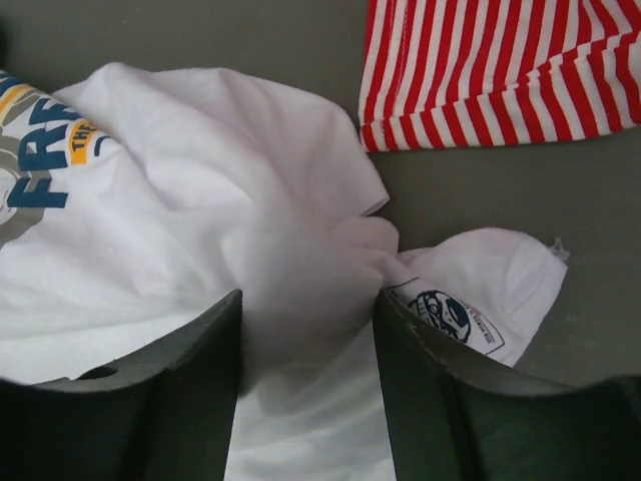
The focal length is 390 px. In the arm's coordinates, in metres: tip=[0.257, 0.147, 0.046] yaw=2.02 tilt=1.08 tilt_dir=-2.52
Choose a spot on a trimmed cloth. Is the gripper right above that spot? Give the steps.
Trimmed cloth: at (462, 72)
Where the gripper would land: (310, 297)
Error right in the image ~ 0.061 m
Error up in the image ~ 0.092 m
Image right, in the arm's axes = (cos(yaw), sin(yaw)) = (cos(2.02), sin(2.02)) = (-0.434, 0.901)
Image up, in the arm's axes = (-sin(yaw), cos(yaw)) = (-0.901, -0.434)
Move = error right * image right + error up * image up = 0.061 * (-0.434, 0.901) + 0.092 * (-0.901, -0.434) = (-0.109, 0.015) m
Target = tip + move = (0.257, 0.147) + (-0.109, 0.015) = (0.148, 0.162) m
Length of the move = sqrt((-0.109)**2 + 0.015**2) = 0.110 m
Lined up (within 0.02 m)? 0.110 >= 0.02, so no
